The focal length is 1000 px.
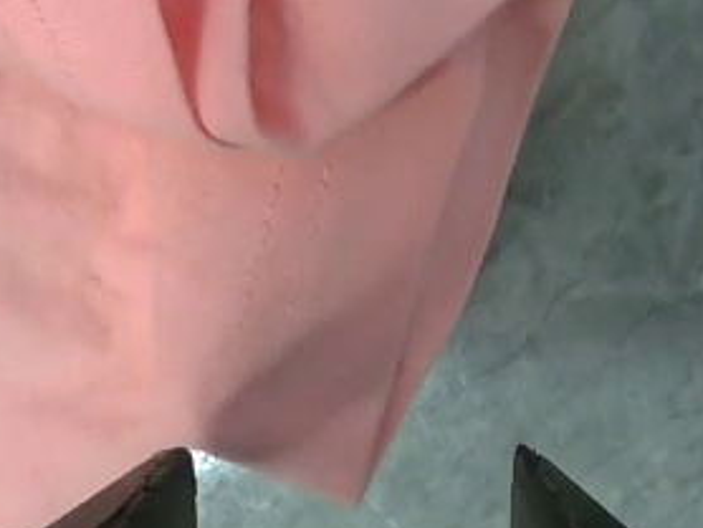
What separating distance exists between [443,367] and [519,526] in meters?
0.04

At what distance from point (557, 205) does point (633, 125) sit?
1.7 centimetres

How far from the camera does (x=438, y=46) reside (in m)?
0.15

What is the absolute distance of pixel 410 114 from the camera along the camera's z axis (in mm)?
155

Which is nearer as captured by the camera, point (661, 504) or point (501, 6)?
point (501, 6)

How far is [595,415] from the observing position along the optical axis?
0.17 m

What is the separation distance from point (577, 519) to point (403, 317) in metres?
0.06

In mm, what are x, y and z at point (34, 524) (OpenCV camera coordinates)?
(-64, 53, 200)

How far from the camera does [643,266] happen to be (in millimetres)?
164

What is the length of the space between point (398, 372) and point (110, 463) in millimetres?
61

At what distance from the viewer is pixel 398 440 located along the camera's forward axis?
183mm

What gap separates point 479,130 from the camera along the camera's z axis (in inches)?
6.15

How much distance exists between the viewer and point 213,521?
0.639 feet

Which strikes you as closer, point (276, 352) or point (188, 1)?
point (188, 1)

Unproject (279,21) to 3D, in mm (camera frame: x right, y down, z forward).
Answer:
(-10, -34, 146)

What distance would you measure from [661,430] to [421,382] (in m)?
0.04

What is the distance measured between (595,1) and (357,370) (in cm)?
7.0

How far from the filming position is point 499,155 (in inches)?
6.21

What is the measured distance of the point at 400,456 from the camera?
0.18 m

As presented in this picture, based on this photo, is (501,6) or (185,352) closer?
(501,6)

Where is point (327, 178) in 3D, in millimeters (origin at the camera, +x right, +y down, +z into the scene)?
(-4, -13, 160)
